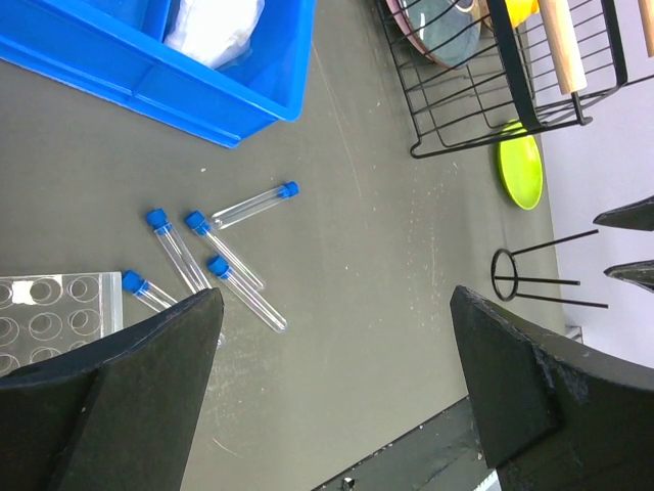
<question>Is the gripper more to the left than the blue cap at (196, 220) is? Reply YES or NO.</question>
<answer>NO</answer>
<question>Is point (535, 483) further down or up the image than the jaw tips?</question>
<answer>down</answer>
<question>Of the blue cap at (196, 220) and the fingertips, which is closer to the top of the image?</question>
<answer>the blue cap at (196, 220)</answer>
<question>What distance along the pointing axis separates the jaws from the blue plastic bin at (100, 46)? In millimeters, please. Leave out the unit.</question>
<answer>141</answer>
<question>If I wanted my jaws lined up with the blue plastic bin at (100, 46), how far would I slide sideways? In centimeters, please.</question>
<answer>left: 13.0</answer>
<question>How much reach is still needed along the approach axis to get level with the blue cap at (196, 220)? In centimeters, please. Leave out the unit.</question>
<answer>12.4</answer>
